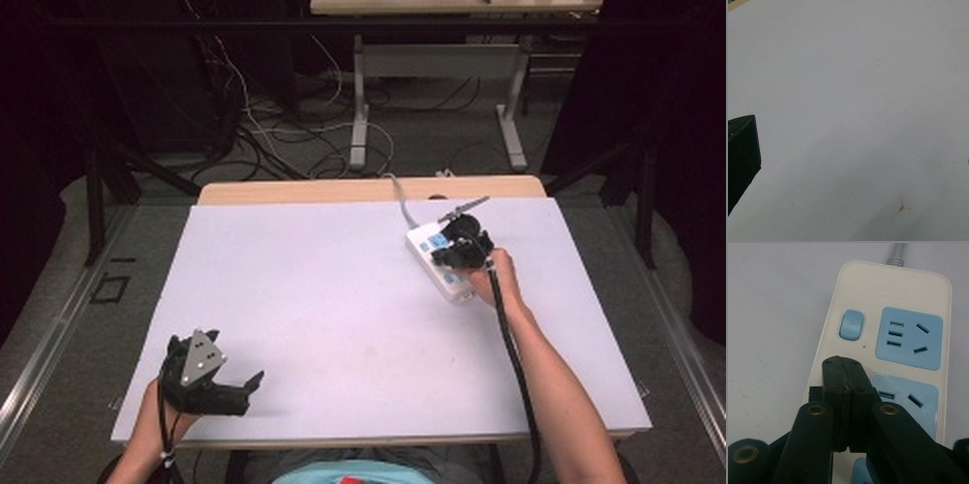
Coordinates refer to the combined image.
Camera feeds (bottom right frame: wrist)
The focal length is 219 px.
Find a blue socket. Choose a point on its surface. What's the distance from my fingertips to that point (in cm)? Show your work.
Where the fingertips would meet: at (837, 375), depth ≈ 11.2 cm
Blue socket: at (909, 337), depth ≈ 11.9 cm
Ahead = object depth − fingertip depth = 11.9 − 11.2 = 0.7 cm
Right of the fingertips ≈ 4.0 cm
Down from the fingertips ≈ -2.0 cm
Straight-line distance = √(ahead² + right² + down²) = √(0.7² + 4.0² + (-2.0)²) = 4.5 cm
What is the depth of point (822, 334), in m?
0.124
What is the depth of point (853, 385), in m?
0.078
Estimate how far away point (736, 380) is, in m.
0.147
